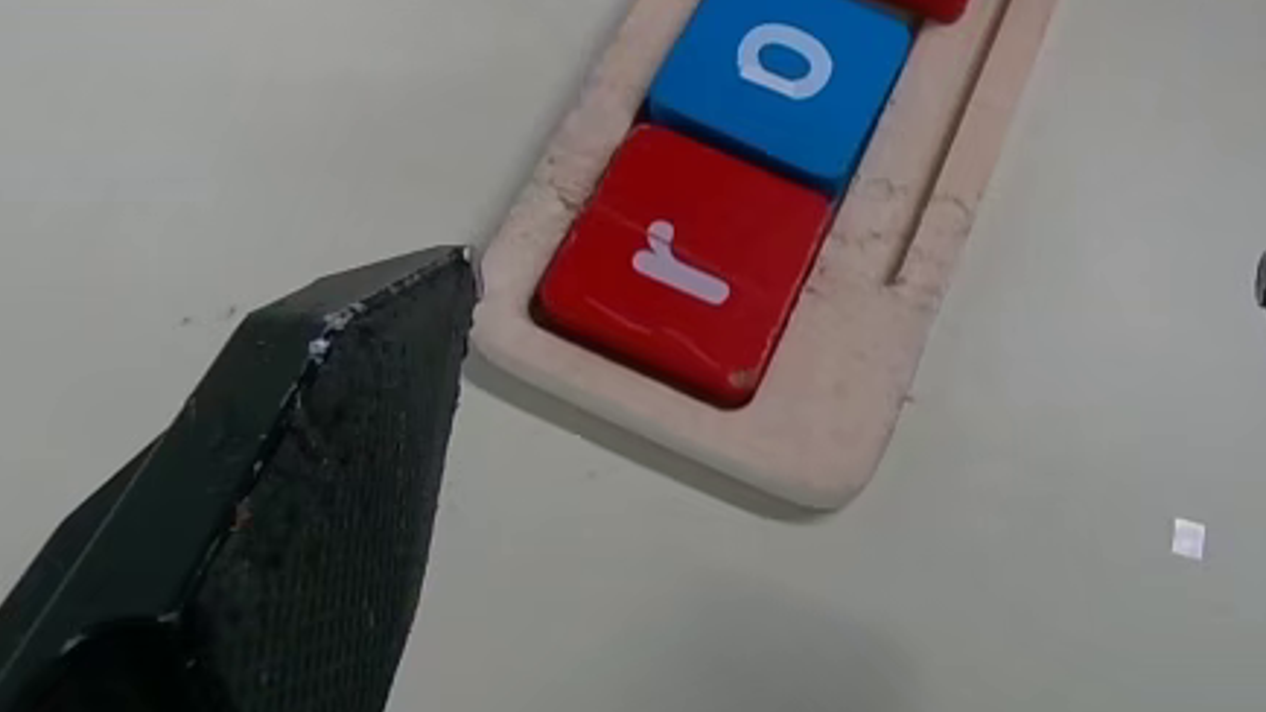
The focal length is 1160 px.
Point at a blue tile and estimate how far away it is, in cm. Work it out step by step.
Location: (783, 68)
Opposite edges: (685, 28), (877, 114)
Span in the image = √((877 − 685)² + (114 − 28)²) = 210 px
Real span ≈ 3.1 cm
Distance = focal length × real span / span in the image = 1160 × 3.1 / 210 = 17.1 cm
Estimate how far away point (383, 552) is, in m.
0.081
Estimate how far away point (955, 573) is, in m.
0.145
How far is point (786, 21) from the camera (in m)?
0.172
